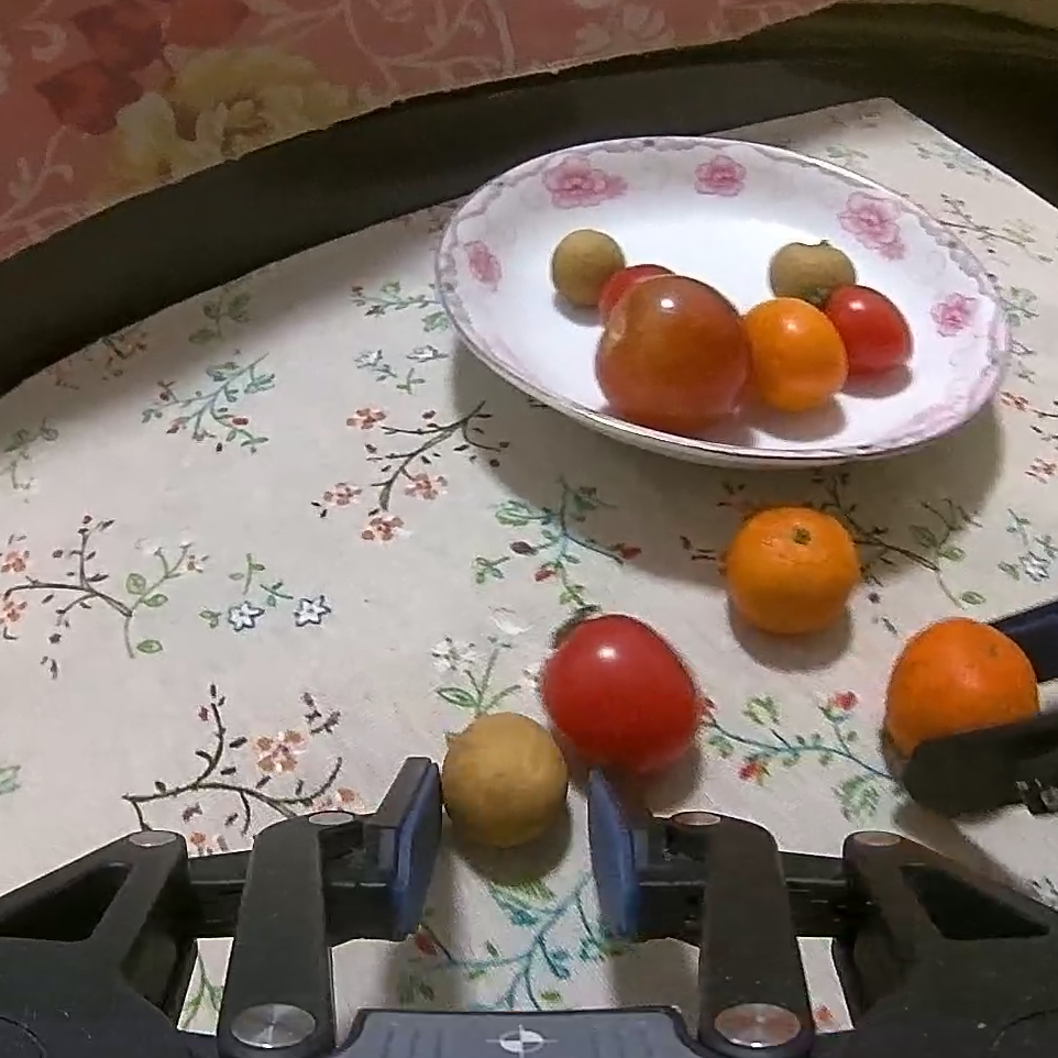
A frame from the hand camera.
> If the arm carries something sideways from the small red tomato located at (617, 691) to the orange tomato located at (794, 343), which direction does it move across the picture, right or left?
right
> Suppose a robot drags the orange tomato located at (794, 343) a little to the left. Relative to the image, is that toward the centre or away from the centre?
toward the centre
> Is a left pan the correct fix for the floral plate located at (708, 209) being off-centre?
no
> If a horizontal line sweeps down the photo from its top edge, which would it touch first, the orange tomato located at (794, 343) or the small red tomato located at (617, 691)?
the orange tomato
